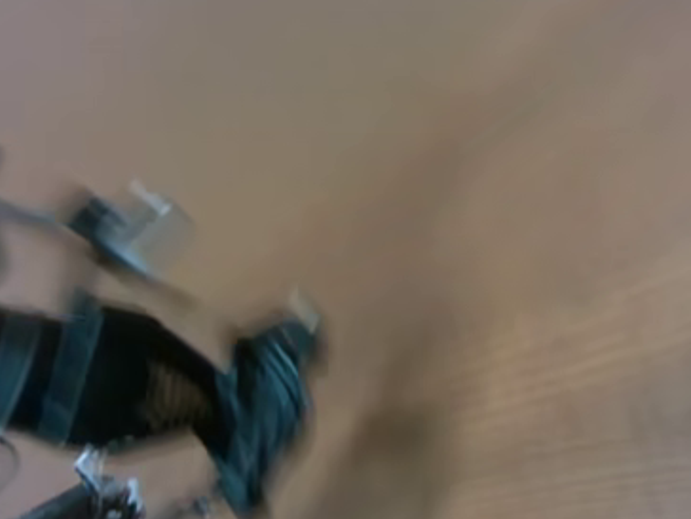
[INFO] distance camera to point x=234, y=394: 0.335 m
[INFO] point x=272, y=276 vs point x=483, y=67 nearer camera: point x=483, y=67
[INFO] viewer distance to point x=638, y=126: 0.309 m
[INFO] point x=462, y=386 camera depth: 0.338 m
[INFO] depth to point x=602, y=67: 0.362 m
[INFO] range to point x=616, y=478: 0.226 m
